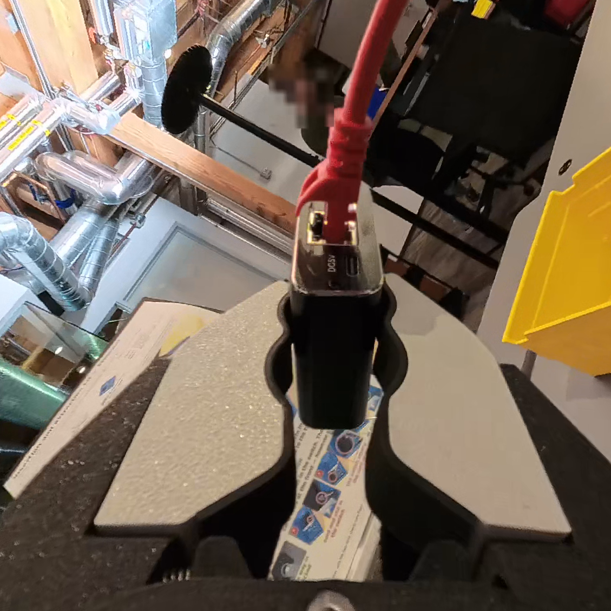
Determine whether the small black switch @ <333, 333> is positioned at a distance of less than 0.044m from the camera. -> No.
What's the distance to the surface at <496, 182> from the camera position? -> Roughly 2.9m.
Straight-line distance, the surface at <496, 182> to the small black switch @ <333, 333>? -> Roughly 3.2m.
Any idea how far the surface at <64, 278> is from the surface at <171, 270>? -> Around 1.3m, point to point.
